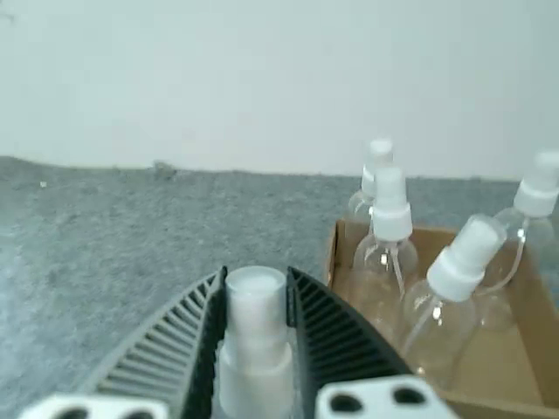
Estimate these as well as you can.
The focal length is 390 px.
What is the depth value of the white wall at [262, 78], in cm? 47.1 cm
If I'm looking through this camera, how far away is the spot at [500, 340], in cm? 28.0 cm
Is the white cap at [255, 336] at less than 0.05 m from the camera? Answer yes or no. No
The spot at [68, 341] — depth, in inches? 11.2 in
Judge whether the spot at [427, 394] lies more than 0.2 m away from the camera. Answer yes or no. No
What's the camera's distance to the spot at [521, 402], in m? 0.246 m
